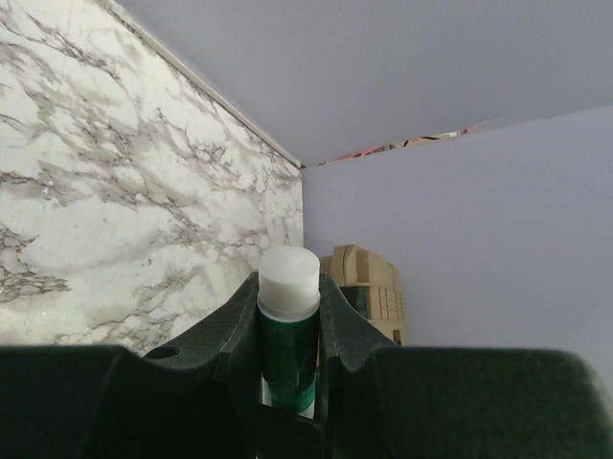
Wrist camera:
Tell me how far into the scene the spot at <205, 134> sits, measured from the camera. ~0.591 m
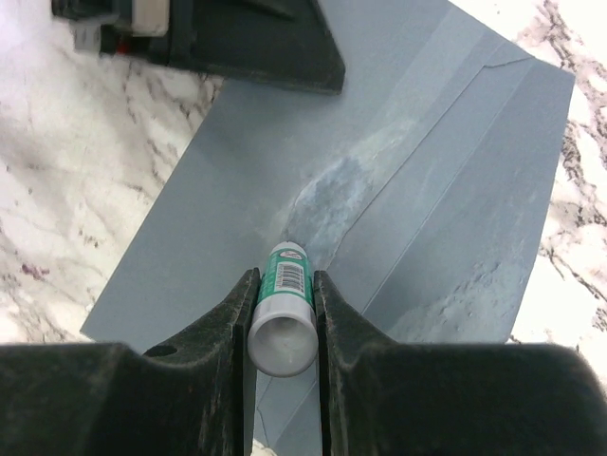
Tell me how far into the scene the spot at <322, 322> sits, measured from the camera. ~0.101 m
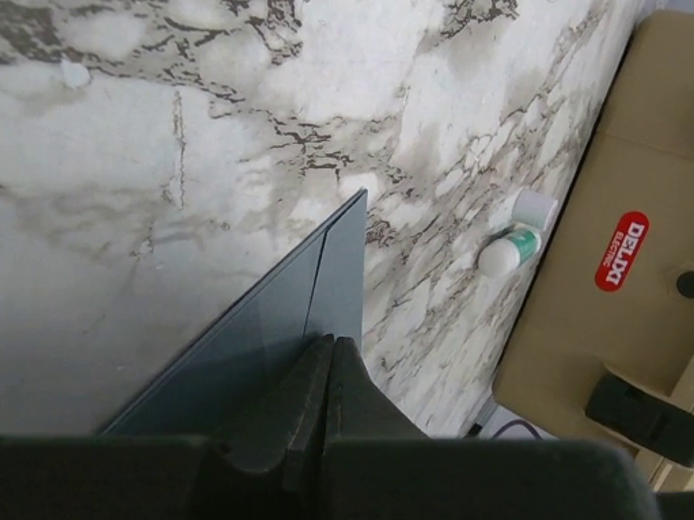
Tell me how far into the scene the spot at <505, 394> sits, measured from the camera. ~0.578 m
